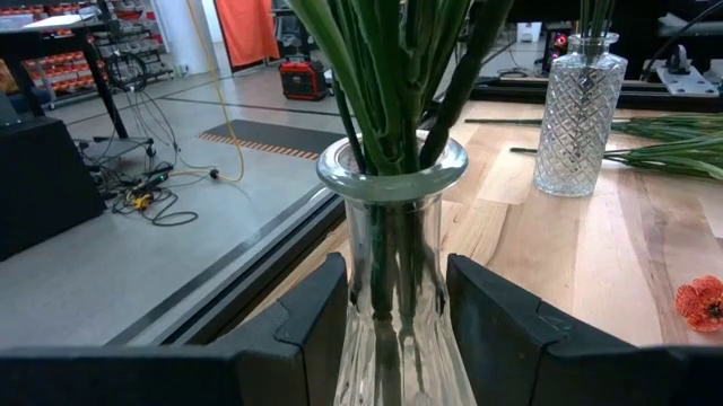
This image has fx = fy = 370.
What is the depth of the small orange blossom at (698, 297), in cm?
20.9
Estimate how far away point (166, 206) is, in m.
2.198
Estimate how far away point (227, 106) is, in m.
3.994
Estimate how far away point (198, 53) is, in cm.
517.4
